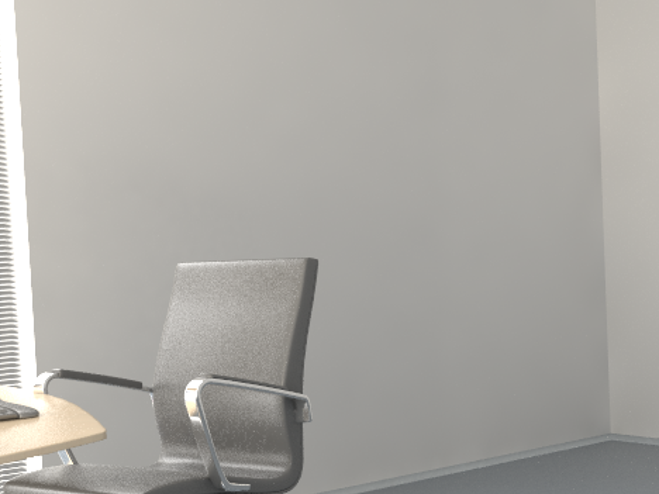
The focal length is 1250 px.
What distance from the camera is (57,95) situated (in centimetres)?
469

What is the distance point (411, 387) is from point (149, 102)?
1.74 m

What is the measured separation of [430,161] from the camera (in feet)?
18.8

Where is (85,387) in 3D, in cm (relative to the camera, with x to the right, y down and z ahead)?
(-89, 52, 472)

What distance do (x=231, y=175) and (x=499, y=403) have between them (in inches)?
71.1

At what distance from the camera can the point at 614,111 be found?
20.9ft

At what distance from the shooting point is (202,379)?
9.61 ft

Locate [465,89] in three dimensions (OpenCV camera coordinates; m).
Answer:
(0.64, -0.74, 5.89)

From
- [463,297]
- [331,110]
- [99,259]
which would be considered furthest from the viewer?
[463,297]

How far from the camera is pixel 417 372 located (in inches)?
223

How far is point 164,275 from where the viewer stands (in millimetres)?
4924

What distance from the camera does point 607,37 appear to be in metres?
6.39

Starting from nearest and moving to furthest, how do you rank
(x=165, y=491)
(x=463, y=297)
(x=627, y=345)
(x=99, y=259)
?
(x=165, y=491) < (x=99, y=259) < (x=463, y=297) < (x=627, y=345)

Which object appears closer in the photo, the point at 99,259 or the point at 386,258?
the point at 99,259

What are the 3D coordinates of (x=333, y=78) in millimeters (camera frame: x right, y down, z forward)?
(20, -721, 5429)

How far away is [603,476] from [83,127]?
8.70 feet

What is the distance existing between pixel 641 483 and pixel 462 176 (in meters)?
1.65

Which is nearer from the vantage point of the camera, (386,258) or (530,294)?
(386,258)

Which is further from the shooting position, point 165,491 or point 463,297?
point 463,297

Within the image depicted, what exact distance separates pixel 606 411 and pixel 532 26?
2027mm

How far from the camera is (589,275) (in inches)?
251

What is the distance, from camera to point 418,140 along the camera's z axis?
571 cm

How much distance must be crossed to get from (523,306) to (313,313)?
1261 mm
